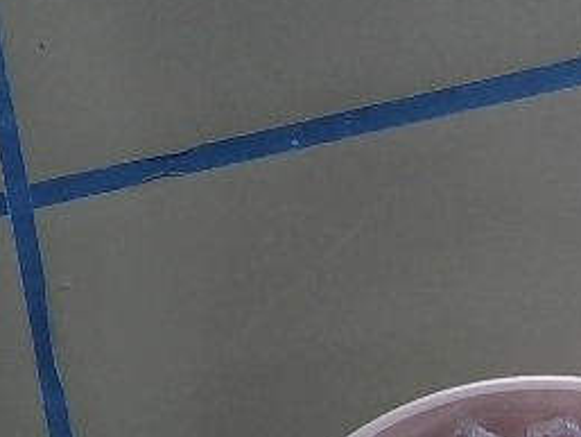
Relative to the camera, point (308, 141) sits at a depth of 40 centimeters.
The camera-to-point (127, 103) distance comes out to 42 centimeters.
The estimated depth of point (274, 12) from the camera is 41 centimeters.
